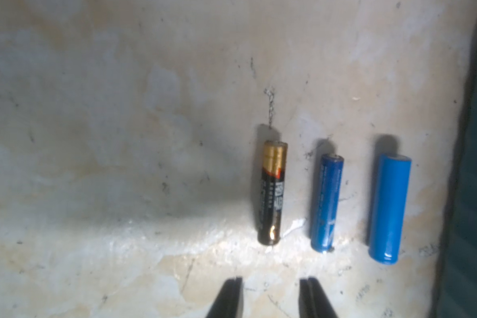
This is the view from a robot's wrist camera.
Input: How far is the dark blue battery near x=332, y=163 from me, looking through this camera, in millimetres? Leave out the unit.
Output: 119
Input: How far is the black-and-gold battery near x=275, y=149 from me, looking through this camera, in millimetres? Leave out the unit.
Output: 112
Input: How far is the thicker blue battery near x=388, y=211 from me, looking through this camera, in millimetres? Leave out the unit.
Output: 125
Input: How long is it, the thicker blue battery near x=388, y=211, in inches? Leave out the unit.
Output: 1.9
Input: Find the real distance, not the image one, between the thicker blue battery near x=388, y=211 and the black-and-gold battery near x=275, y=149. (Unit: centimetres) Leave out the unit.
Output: 6.0
